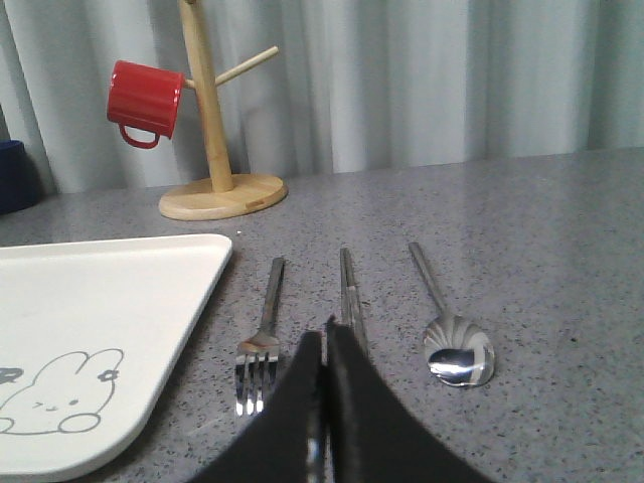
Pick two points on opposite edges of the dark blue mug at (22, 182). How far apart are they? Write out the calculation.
True size ≈ 8.2 cm
Opposite edges: (22, 143), (22, 208)
Size in pixels = 208 - 143 = 65 px
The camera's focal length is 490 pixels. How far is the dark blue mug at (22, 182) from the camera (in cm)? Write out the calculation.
Depth = focal length · true size / size in pixels = 490 · 8.2 / 65 = 61.8 cm
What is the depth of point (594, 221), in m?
0.433
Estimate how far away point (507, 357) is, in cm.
27.2
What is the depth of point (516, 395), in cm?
24.4
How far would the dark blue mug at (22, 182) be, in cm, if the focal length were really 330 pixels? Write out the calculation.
Depth = focal length · true size / size in pixels = 330 · 8.2 / 65 = 41.6 cm
